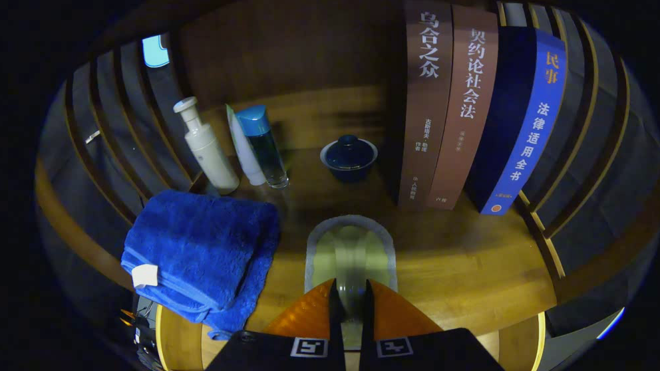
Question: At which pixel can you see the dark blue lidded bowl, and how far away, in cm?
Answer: 348,156, 27 centimeters

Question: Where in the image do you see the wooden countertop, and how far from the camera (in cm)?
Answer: 476,264, 18 centimeters

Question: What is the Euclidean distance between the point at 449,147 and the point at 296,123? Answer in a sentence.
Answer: Taking depth into account, the point at 449,147 and the point at 296,123 are 26 centimeters apart.

